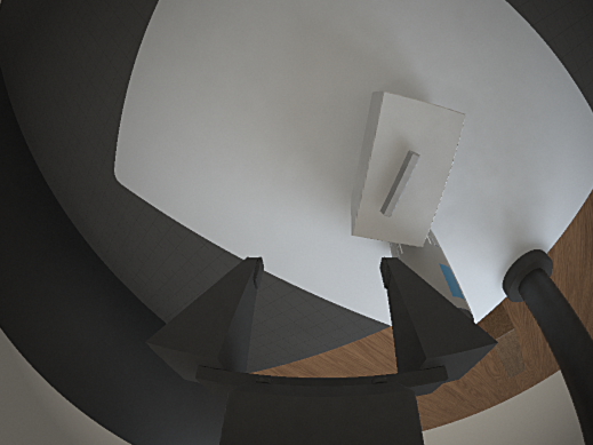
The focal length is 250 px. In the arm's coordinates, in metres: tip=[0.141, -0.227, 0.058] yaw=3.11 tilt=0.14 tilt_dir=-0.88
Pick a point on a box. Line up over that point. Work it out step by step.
Box: pixel (387, 158)
Spot straight below the gripper: (334, 177)
Error right in the image: about 0.040 m
Error up in the image: about 0.040 m
Image right, in the arm's axes = (cos(yaw), sin(yaw)) = (cos(3.11), sin(3.11)) = (-1.000, 0.032)
Image up, in the arm's axes = (-sin(yaw), cos(yaw)) = (-0.032, -1.000)
Move = error right * image right + error up * image up = 0.040 * (-1.000, 0.032) + 0.040 * (-0.032, -1.000) = (-0.041, -0.039) m
Target = tip + move = (0.141, -0.227) + (-0.041, -0.039) = (0.100, -0.266) m
Length of the move = sqrt((-0.041)^2 + (-0.039)^2) = 0.057 m
Lined up before moving (within 0.02 m)? 0.057 >= 0.02, so no
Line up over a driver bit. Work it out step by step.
Driver bit: pixel (400, 183)
Spot straight below the gripper: (334, 177)
Error right in the image: about 0.048 m
Error up in the image: about 0.026 m, after correcting for the viewing angle (in raw pixels, the point is below the landing spot)
Image right, in the arm's axes = (cos(yaw), sin(yaw)) = (cos(3.11), sin(3.11)) = (-1.000, 0.032)
Image up, in the arm's axes = (-sin(yaw), cos(yaw)) = (-0.032, -1.000)
Move = error right * image right + error up * image up = 0.048 * (-1.000, 0.032) + 0.026 * (-0.032, -1.000) = (-0.049, -0.024) m
Target = tip + move = (0.141, -0.227) + (-0.049, -0.024) = (0.092, -0.251) m
Length of the move = sqrt((-0.049)^2 + (-0.024)^2) = 0.055 m
Lined up before moving (within 0.02 m)? 0.055 >= 0.02, so no
